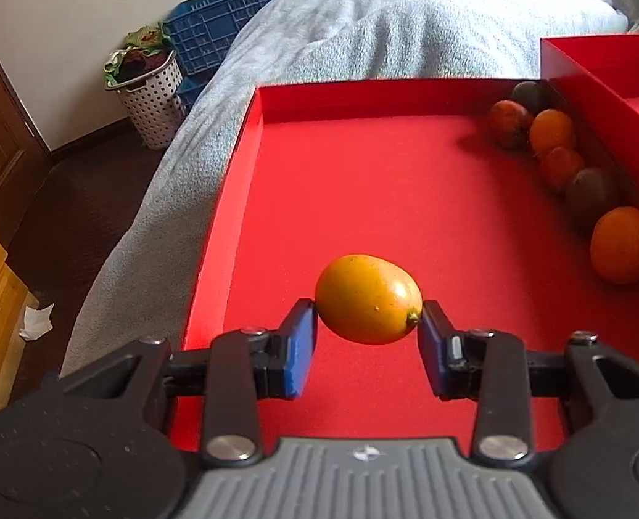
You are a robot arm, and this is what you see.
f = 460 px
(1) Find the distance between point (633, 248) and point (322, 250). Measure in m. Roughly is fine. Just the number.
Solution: 0.17
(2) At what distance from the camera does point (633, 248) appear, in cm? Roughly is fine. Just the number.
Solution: 20
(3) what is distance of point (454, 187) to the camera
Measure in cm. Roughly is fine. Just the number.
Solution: 29
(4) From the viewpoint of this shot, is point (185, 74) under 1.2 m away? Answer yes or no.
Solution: no
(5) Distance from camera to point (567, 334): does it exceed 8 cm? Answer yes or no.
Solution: yes
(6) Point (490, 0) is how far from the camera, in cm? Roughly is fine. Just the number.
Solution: 43
